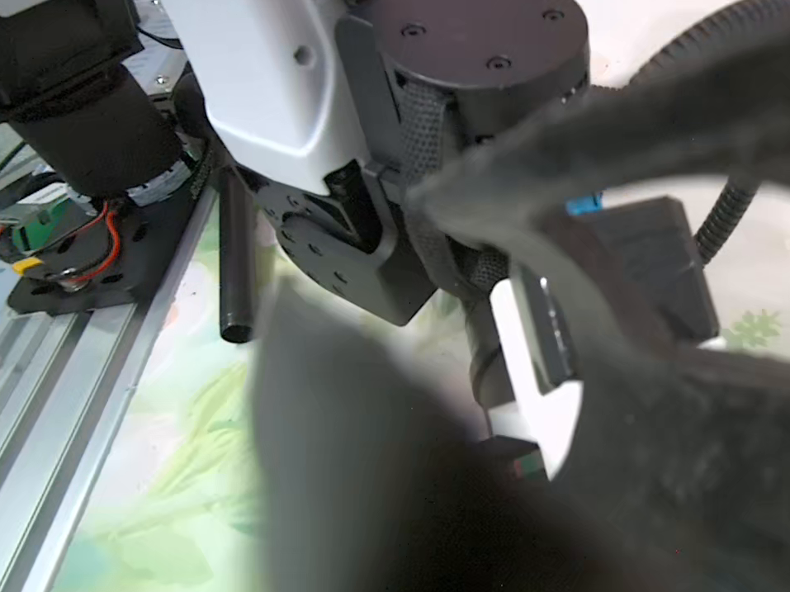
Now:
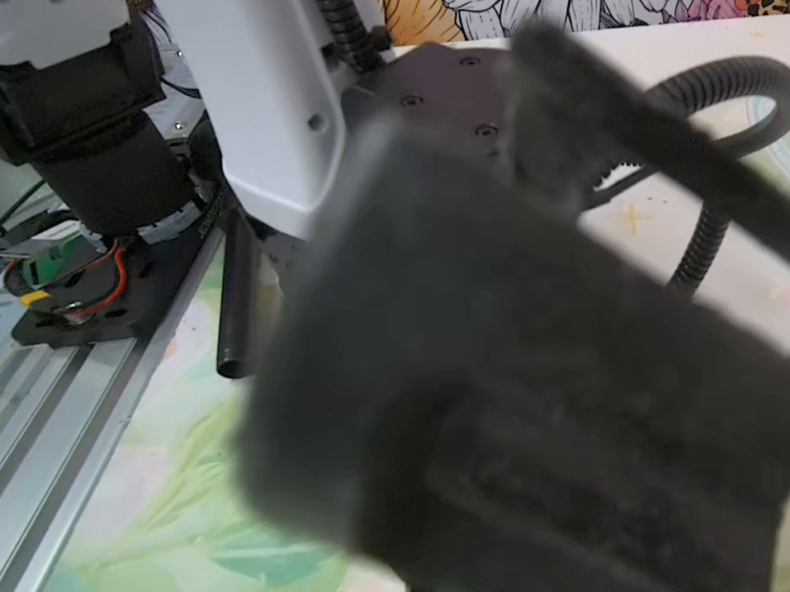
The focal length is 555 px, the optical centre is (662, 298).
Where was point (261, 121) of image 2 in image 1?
[247, 70]
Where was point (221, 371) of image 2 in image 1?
[226, 336]
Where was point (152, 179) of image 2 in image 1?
[137, 137]
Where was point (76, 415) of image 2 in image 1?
[81, 384]
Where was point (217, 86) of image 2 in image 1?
[196, 26]
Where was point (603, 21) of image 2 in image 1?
out of view
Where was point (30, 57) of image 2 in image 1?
out of view
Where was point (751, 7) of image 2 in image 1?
out of view
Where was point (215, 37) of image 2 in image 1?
out of view
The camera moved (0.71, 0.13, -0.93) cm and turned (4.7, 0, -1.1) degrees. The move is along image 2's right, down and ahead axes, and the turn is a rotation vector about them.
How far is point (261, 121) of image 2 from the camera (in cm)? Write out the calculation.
Same point in image 1: (247, 70)
Lens distortion: small, but non-square pixels can throw off triangulation
Depth ~ 18.8 cm
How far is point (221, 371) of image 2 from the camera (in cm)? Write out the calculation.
Same point in image 1: (226, 336)
Lens distortion: small
Corrected for the turn = (226, 336) rotated by (-4.7, 0, 1.1) degrees = (221, 374)
Disparity in y = 374 - 371 = 3 px, too small to triangulate
Depth ~ 29.2 cm
